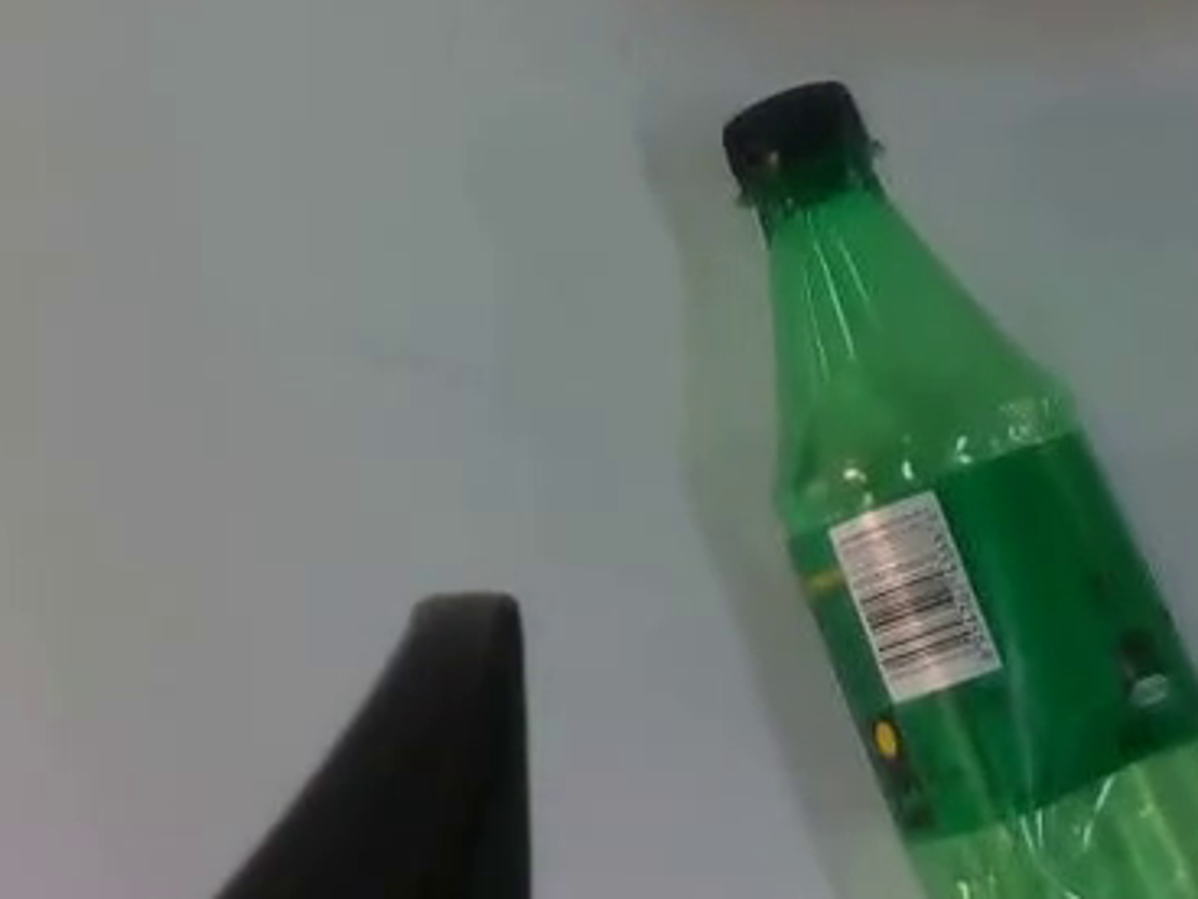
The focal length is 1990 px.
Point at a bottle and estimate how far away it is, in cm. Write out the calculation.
Pixel: (1056, 767)
Edges: (809, 599), (1105, 480)
Size in the image = sqrt((1105 - 809)^2 + (599 - 480)^2) = 319 px
Actual size: about 6.0 cm
Depth = focal length * actual size / size in the image = 1990 * 6.0 / 319 = 37.4 cm
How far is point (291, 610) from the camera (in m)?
0.392
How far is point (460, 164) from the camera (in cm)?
42.8
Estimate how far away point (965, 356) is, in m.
0.390
